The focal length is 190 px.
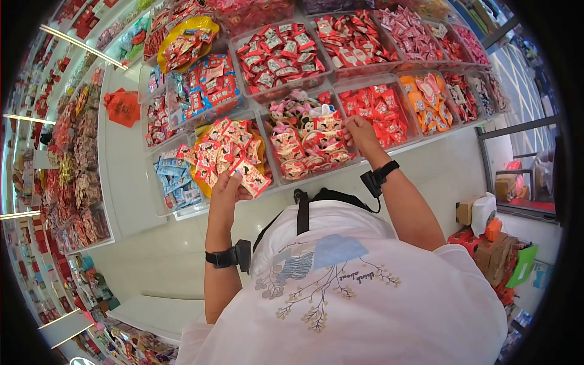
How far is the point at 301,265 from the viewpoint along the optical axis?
8.85 inches

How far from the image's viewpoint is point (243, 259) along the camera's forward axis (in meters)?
0.38

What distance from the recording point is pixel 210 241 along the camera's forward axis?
1.163ft

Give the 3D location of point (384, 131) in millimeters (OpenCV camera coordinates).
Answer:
(365, -176, 576)

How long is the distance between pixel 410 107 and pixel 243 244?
0.65 m

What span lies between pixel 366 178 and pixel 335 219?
0.505ft

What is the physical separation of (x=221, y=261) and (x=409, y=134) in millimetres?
710

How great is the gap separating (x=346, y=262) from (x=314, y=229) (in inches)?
6.20

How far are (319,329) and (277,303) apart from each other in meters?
0.06

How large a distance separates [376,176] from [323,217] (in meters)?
0.16

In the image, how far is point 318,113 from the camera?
53.3 cm

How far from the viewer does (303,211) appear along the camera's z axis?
40.4 centimetres

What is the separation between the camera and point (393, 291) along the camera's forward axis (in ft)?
0.44

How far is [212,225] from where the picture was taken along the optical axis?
1.183 feet

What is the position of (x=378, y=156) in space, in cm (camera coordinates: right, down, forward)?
(22.6, -5.7, 39.1)

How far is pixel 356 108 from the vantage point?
560 millimetres

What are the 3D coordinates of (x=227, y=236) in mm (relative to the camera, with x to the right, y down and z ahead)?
(-116, 119, 378)

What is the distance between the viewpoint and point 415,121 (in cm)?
48.1
